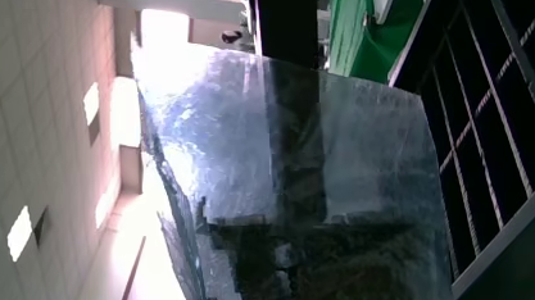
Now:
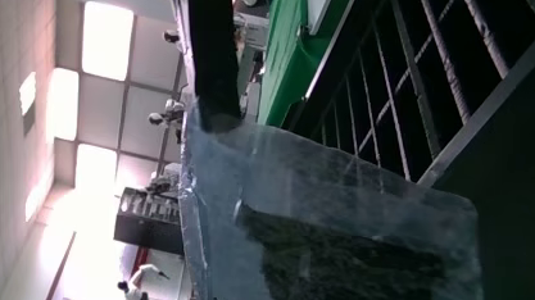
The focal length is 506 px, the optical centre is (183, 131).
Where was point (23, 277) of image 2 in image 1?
[97, 283]
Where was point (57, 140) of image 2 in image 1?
[121, 147]
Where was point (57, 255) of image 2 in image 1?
[128, 260]
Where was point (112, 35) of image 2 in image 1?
[169, 40]
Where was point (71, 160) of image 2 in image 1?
[136, 166]
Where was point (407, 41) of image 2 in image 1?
[507, 23]
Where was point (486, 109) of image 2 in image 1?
out of view
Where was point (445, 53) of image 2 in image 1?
out of view
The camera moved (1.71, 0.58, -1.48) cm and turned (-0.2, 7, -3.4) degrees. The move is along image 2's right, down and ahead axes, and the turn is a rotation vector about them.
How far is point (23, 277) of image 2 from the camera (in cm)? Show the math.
In image 1: (97, 283)
Lens distortion: small
Without the rotation = (97, 283) rotated by (0.2, -7, 3.4) degrees = (23, 278)
Shift in y = 278 − 277 = 1 px, too small to triangulate
Estimated depth ≈ 900.5 cm
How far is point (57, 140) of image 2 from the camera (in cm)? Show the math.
In image 1: (121, 147)
Lens distortion: small
Without the rotation = (121, 147) rotated by (0.2, -7, 3.4) degrees = (56, 140)
Shift in x = 56 − 57 = -1 px, too small to triangulate
Estimated depth ≈ 1015.2 cm
